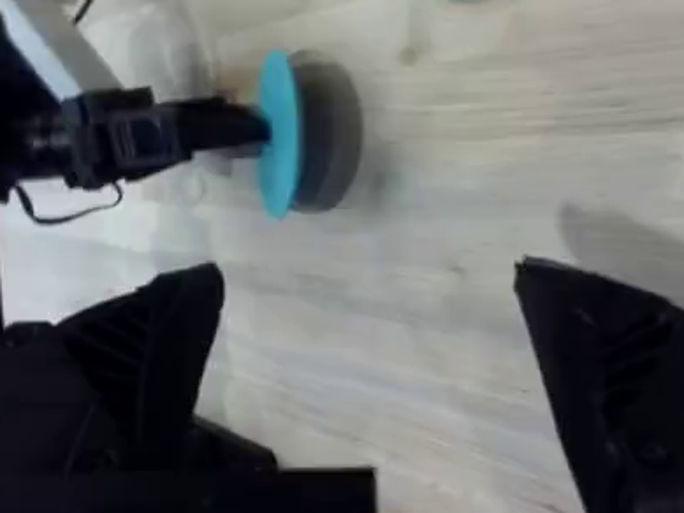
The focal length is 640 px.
camera to the spot at pixel (x=94, y=215) longer than camera to the spot at pixel (x=660, y=58)? Reply YES or NO.
YES
How far does the camera sit from the spot at pixel (x=519, y=139) in m?
approx. 0.333 m
depth from camera for the spot at pixel (x=32, y=79)
Measure in m.
approx. 0.472 m
Is it more than 0.6 m from the camera to the spot at pixel (x=672, y=99)? Reply YES or NO.
NO
Compute the norm of the vector from the spot at pixel (x=503, y=469) to the spot at pixel (x=672, y=99). Measure in m.
approx. 0.218 m
Is it more than 0.2 m from the camera to the spot at pixel (x=95, y=173)? Reply YES or NO.
YES
